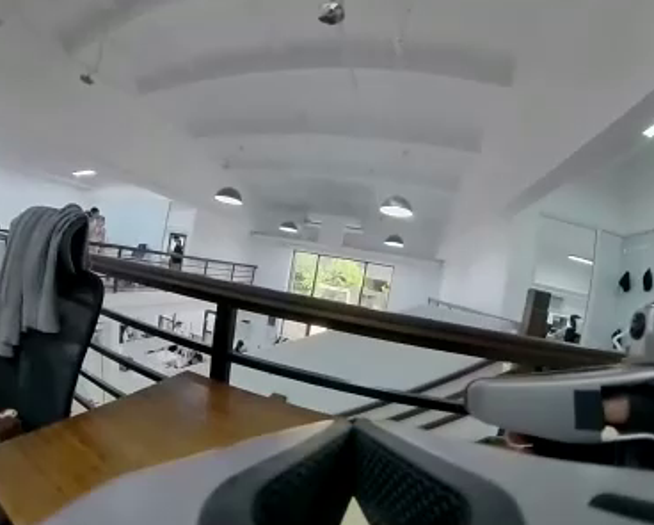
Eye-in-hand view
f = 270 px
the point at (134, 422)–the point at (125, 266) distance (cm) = 72.2
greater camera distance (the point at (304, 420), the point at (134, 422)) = point at (304, 420)
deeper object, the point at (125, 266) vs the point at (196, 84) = point at (196, 84)
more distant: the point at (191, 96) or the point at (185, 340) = point at (191, 96)
